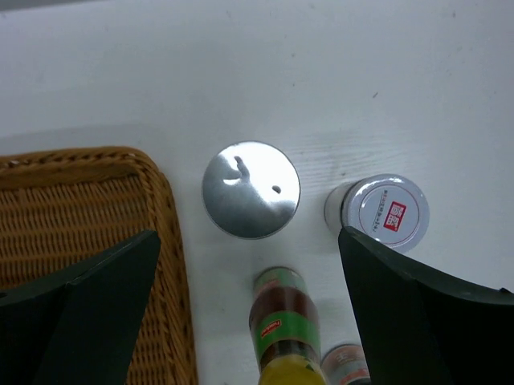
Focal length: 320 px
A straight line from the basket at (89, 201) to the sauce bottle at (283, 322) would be 9.7 inches long.
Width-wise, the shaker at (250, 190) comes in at 2.3 inches.
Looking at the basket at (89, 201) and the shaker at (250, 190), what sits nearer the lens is the shaker.
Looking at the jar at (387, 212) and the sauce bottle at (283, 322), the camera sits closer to the sauce bottle.
